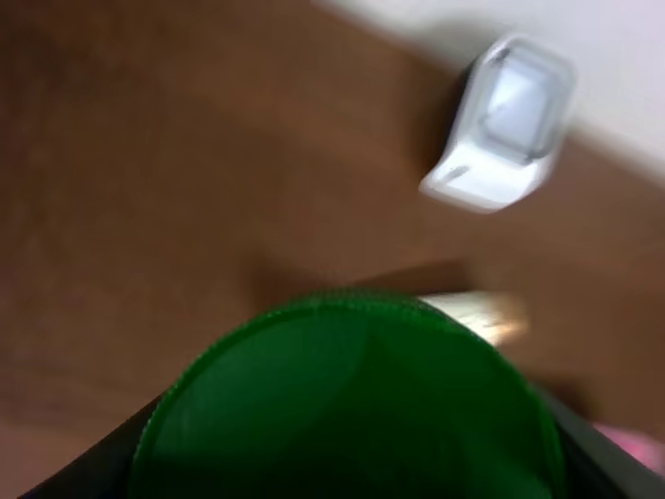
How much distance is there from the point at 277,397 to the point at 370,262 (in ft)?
1.114

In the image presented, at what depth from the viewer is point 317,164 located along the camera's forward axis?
0.412 meters

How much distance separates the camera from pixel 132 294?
352 millimetres

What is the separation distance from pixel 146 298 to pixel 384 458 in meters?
0.323

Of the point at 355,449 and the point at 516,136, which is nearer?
the point at 355,449

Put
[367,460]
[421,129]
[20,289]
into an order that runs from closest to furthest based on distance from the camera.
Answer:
1. [367,460]
2. [20,289]
3. [421,129]

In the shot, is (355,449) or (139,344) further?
(139,344)

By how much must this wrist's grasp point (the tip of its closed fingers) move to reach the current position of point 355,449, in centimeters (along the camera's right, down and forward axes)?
(-0.1, -0.3, -2.5)

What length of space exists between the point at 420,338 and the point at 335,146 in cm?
36.5

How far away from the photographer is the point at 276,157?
403 millimetres

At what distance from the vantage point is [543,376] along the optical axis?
17.20 inches

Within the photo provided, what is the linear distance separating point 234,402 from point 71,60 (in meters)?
0.398

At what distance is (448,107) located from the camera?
46.1cm

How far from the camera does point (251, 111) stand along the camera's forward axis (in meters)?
0.405

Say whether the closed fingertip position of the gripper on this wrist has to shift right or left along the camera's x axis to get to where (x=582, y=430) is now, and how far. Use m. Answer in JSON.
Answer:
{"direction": "right", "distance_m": 0.037}

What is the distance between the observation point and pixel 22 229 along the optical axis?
0.341 m

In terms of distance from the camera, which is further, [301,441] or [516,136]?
[516,136]

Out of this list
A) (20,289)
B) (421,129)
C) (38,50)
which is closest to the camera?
(20,289)

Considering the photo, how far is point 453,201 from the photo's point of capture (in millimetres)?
444

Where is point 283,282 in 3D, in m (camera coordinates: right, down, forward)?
(-0.041, 0.028, 0.385)

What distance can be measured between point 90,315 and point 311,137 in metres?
0.232

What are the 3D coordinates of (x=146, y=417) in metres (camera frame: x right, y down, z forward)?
(-0.033, 0.030, 0.081)

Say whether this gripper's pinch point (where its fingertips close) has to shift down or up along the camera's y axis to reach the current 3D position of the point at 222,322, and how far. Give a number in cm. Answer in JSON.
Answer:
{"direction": "down", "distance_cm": 2.4}

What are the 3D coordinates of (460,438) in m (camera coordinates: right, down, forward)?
(0.020, 0.029, 0.069)

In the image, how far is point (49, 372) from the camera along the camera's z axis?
1.079 feet

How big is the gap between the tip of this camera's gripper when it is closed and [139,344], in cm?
29.6

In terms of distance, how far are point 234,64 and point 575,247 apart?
1.296ft
